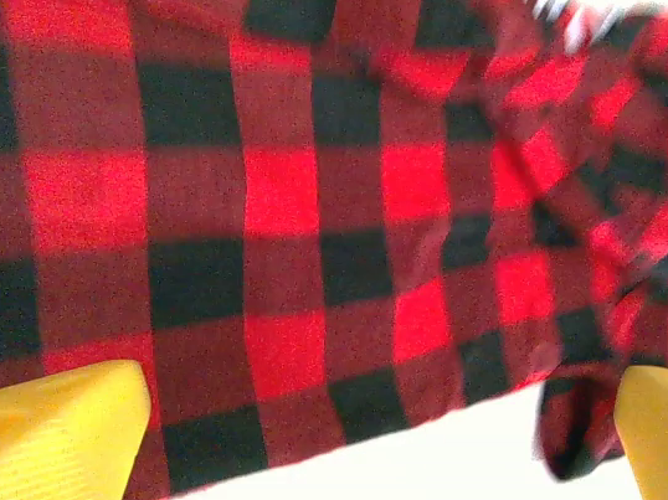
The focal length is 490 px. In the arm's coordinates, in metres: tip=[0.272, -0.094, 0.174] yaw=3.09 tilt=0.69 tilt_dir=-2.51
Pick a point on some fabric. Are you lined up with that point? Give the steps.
Fabric: pixel (320, 169)
Going straight down, the gripper lands at: (203, 274)
Gap right in the picture ≈ 0.056 m
Gap up in the picture ≈ 0.048 m
Picture right, in the arm's axes = (cos(yaw), sin(yaw)) = (cos(3.09), sin(3.09)) = (-0.999, 0.052)
Picture up, in the arm's axes = (-sin(yaw), cos(yaw)) = (-0.052, -0.999)
Move = gap right × picture right + gap up × picture up = 0.056 × (-0.999, 0.052) + 0.048 × (-0.052, -0.999) = (-0.058, -0.045) m
New position = tip + move = (0.272, -0.094) + (-0.058, -0.045) = (0.214, -0.139) m
Distance to move = √((-0.058)² + (-0.045)²) = 0.073 m
Lined up (within 0.02 m)? 0.073 ≥ 0.02, so no
